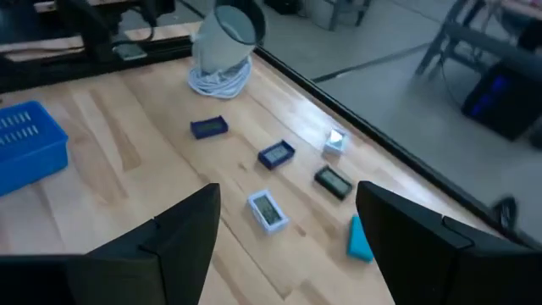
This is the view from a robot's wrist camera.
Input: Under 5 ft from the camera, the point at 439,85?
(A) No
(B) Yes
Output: A
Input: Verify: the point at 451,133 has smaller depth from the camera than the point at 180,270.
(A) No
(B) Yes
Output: A
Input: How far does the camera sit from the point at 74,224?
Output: 1 ft
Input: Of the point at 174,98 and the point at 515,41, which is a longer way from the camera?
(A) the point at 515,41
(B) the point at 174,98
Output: A
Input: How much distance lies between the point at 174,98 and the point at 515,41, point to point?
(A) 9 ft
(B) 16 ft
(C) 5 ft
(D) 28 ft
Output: A
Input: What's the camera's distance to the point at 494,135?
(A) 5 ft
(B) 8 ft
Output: B
